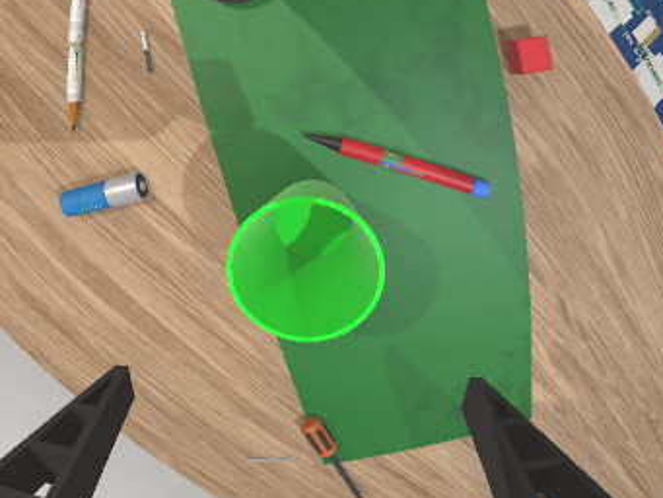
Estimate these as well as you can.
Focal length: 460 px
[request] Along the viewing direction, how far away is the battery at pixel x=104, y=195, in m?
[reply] It's roughly 0.30 m from the lens.
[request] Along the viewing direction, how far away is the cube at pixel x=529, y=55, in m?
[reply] It's roughly 0.26 m from the lens.
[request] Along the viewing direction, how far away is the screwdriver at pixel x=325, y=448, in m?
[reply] It's roughly 0.39 m from the lens.
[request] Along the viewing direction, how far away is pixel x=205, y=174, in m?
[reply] It's roughly 0.32 m from the lens.
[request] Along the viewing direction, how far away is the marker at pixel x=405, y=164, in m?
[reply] It's roughly 0.30 m from the lens.
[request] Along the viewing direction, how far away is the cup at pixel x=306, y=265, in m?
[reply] It's roughly 0.33 m from the lens.
